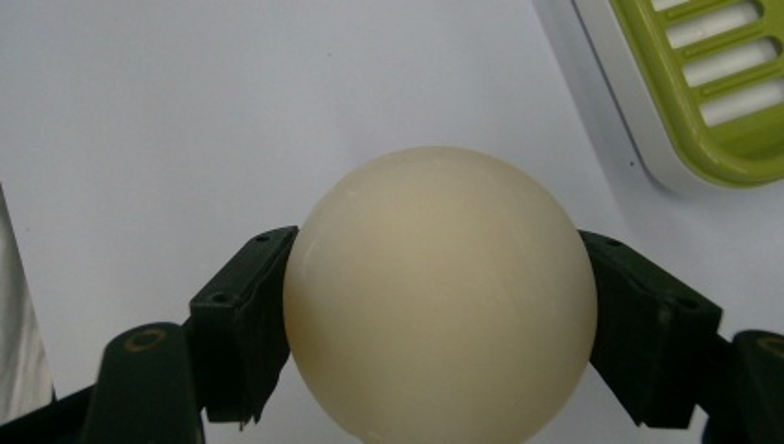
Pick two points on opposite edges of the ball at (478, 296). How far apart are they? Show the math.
Real span ≈ 6.1 cm
Opposite edges: (285, 296), (594, 296)
Span in the image = 594 - 285 = 309 px
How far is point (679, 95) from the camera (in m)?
0.132
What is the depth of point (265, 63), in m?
0.180
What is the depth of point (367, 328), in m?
0.074
